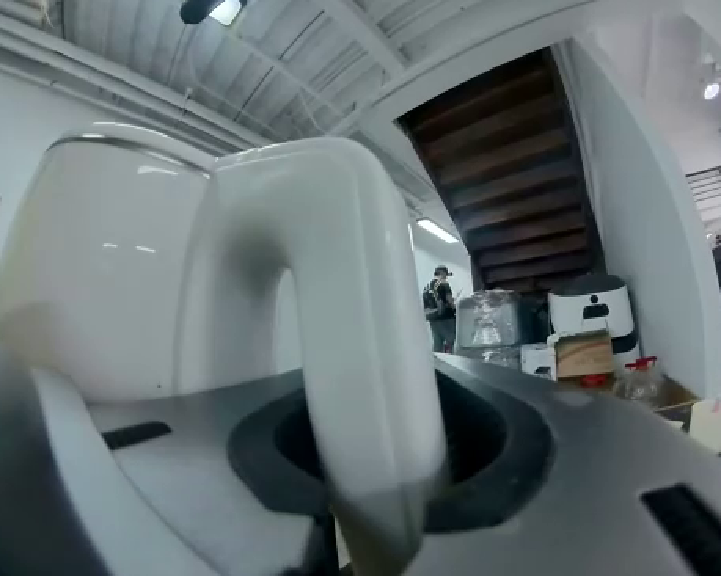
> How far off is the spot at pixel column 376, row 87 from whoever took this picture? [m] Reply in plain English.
The spot at pixel column 376, row 87 sits 1.50 m from the camera.
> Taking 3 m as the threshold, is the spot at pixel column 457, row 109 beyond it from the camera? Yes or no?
no
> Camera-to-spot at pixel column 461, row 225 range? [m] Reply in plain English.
The scene depth at the spot at pixel column 461, row 225 is 2.28 m.
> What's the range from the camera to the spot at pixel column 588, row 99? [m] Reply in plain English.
The spot at pixel column 588, row 99 sits 0.84 m from the camera.
